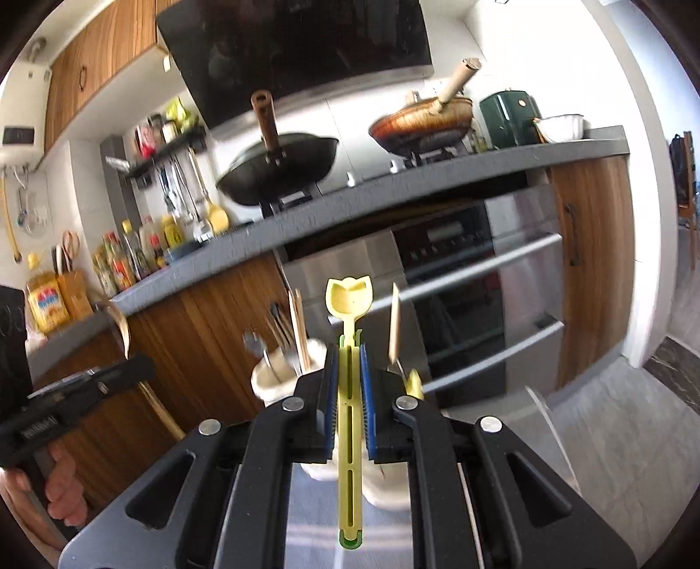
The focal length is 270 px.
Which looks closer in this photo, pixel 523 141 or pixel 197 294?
pixel 197 294

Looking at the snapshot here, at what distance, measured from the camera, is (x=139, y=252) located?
2.503ft

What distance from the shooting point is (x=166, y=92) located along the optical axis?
2.226ft

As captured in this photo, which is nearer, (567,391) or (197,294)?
(197,294)

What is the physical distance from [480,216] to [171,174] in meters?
1.070

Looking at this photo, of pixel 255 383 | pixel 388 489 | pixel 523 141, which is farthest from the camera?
pixel 523 141

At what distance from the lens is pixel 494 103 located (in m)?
0.728

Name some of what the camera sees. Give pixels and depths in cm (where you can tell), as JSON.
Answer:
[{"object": "white utensil holder", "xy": [280, 381]}, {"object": "yellow plastic spoon", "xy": [349, 302], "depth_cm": 14.5}]

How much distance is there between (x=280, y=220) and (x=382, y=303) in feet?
0.688

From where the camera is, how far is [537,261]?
0.471 m

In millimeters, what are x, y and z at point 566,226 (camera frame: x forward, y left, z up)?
(449, -501, 138)

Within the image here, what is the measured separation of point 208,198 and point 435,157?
80.6 cm

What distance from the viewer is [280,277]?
1.508 feet

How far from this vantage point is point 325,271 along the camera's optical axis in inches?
18.16

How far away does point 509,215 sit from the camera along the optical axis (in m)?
0.442

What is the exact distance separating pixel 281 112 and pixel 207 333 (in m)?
0.831

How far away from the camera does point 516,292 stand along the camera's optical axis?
0.489m

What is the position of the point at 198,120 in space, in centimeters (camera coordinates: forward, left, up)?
(78.3, 57.4, 64.7)
